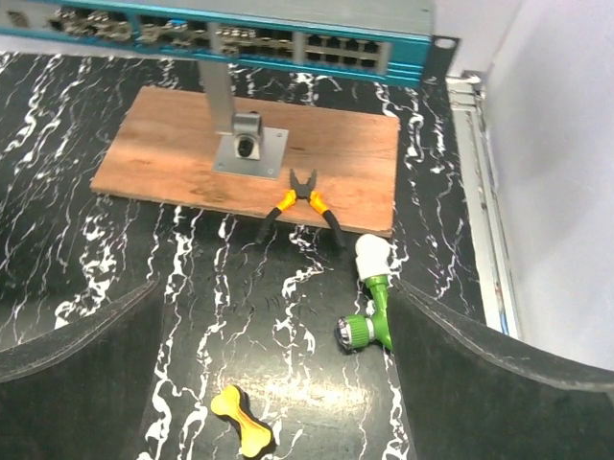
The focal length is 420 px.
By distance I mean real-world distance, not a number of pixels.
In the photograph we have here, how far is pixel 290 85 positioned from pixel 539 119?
391 mm

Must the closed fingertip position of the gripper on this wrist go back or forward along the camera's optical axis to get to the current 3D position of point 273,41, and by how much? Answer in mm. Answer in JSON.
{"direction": "forward", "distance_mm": 170}

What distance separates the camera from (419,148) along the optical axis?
667mm

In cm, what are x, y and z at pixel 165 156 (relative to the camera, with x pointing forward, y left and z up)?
(62.4, 21.7, 11.2)

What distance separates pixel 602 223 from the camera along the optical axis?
42.7 cm

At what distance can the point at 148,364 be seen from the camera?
12.4cm

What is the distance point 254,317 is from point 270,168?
8.87 inches

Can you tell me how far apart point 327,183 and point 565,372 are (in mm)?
547

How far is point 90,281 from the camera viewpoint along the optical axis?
52.8 cm

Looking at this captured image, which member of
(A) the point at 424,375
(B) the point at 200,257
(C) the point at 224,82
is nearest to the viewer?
(A) the point at 424,375

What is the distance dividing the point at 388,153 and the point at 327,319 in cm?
27.7

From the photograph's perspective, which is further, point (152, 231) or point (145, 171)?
point (145, 171)

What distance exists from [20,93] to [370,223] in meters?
0.652

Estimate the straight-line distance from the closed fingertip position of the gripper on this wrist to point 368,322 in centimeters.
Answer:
35.8

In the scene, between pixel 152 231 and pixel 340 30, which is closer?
pixel 340 30

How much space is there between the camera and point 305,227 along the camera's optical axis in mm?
584

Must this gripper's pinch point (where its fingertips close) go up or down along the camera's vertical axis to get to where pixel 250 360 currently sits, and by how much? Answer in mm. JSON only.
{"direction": "down", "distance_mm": 136}

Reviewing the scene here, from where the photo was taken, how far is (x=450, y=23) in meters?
0.708

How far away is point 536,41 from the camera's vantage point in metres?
0.586

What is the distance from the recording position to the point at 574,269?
464 millimetres

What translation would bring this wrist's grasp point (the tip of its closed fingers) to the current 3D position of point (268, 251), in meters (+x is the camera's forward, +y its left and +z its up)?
(0.414, 0.036, -0.010)

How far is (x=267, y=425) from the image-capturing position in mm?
447

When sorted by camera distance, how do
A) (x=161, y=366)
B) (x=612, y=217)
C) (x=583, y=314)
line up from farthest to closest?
1. (x=161, y=366)
2. (x=583, y=314)
3. (x=612, y=217)

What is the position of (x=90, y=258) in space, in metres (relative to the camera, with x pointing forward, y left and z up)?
(0.545, 0.294, -0.038)

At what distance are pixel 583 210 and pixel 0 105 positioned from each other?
0.879m

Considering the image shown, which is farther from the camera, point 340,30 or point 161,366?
point 161,366

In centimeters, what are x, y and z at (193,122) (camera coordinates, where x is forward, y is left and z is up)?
(66.3, 18.5, 17.4)
